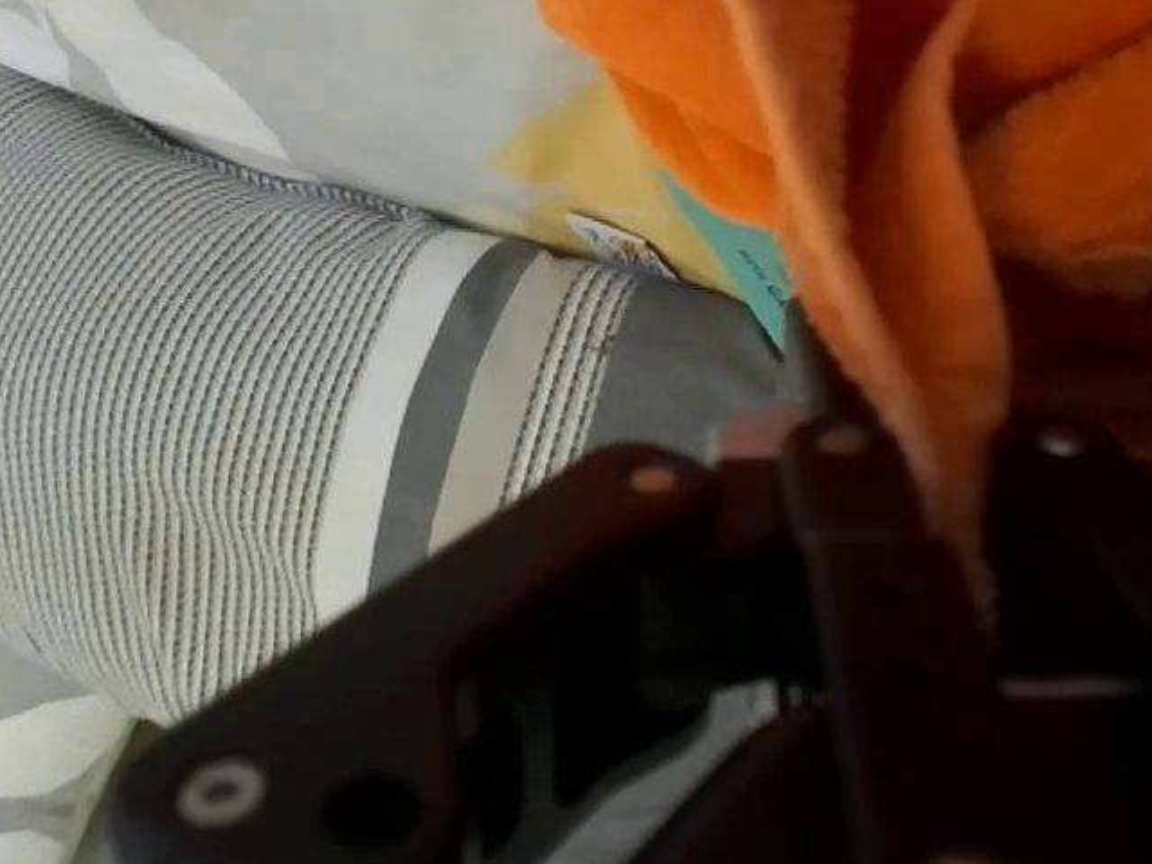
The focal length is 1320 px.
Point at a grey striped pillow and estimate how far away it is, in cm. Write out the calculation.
Location: (144, 384)
Endpoints: (114, 698), (291, 184)
Size in pixels = √((291 - 114)² + (698 - 184)²) = 544 px
True size ≈ 23.7 cm
Depth = focal length × true size / size in pixels = 1320 × 23.7 / 544 = 57.5 cm
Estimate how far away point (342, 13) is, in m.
0.48
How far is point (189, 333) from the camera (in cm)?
55.2
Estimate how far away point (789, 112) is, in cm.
14.4
